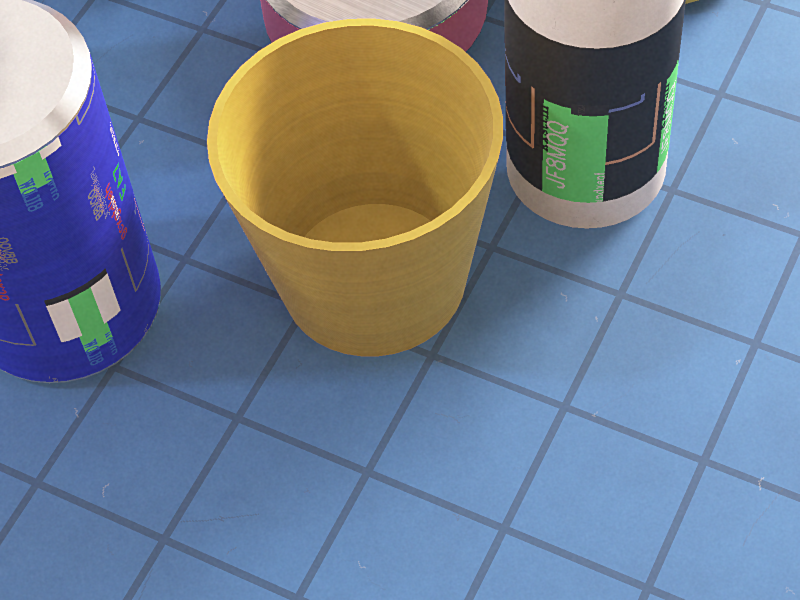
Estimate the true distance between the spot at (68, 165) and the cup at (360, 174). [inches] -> about 5.1 in
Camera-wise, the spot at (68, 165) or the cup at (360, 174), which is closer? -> the spot at (68, 165)
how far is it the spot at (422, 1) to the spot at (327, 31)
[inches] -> about 3.0 in
